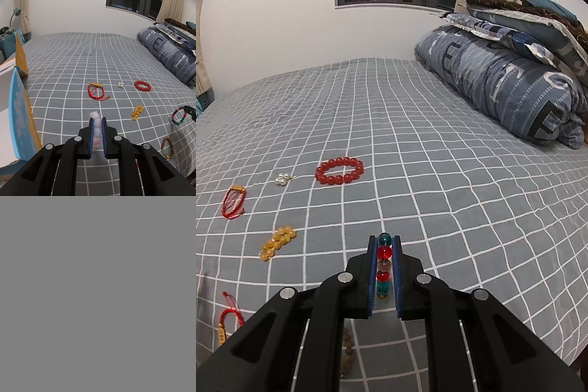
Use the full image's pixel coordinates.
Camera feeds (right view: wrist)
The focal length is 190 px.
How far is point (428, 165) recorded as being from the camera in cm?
31.8

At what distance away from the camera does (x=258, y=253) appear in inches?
7.43

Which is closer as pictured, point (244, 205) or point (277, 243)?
point (277, 243)

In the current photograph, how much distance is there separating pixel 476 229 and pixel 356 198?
0.566ft

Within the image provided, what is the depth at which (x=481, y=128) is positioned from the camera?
0.448m

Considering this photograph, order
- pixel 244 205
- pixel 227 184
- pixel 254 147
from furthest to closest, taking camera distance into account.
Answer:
1. pixel 254 147
2. pixel 227 184
3. pixel 244 205

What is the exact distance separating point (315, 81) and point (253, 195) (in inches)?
29.12

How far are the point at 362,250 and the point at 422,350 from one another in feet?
0.439

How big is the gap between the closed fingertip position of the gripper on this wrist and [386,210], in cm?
12.0

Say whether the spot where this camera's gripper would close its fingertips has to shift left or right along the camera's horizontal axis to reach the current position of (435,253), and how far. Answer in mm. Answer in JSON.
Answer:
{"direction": "right", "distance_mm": 55}

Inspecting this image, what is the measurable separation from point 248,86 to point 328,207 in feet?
3.777

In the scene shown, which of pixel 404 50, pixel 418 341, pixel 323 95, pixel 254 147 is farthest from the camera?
pixel 404 50

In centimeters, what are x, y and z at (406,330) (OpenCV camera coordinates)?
(1.6, 13.3, 14.9)

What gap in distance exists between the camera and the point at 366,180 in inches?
11.36

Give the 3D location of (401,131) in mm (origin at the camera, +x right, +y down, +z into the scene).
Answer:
(22, -146, 407)

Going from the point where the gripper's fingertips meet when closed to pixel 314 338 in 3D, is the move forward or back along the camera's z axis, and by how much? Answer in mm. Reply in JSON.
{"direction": "back", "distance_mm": 90}

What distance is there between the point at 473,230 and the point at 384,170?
0.167m

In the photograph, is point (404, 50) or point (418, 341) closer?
point (418, 341)

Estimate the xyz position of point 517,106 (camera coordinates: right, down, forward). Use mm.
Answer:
(337, -239, 372)

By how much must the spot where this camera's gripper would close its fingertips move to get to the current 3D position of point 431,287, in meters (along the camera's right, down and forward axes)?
(0.019, 0.000, -0.062)

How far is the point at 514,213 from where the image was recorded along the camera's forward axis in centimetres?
24.5

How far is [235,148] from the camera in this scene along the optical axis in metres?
0.377

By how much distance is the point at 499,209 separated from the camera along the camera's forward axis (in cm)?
25.1

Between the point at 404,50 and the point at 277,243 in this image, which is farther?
the point at 404,50

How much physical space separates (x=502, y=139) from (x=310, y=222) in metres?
0.472

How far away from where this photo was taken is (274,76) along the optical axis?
0.770 m

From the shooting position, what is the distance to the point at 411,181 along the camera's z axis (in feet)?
0.947
